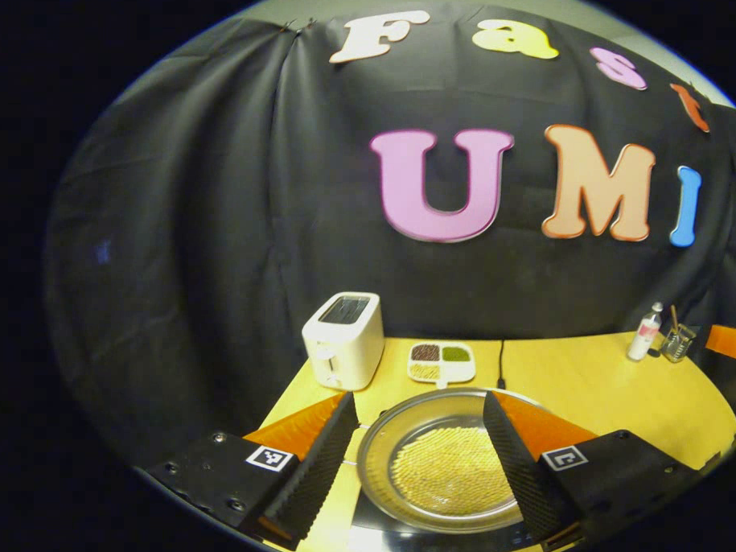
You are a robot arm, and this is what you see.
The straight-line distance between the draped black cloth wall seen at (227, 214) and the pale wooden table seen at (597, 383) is 97.4 cm.
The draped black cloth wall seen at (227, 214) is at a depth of 54.5 cm.
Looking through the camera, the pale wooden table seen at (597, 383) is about 35.2 cm away.
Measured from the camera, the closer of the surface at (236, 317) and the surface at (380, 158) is the surface at (380, 158).
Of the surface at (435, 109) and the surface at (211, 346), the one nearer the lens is the surface at (435, 109).
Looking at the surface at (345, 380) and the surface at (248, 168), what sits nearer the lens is the surface at (345, 380).
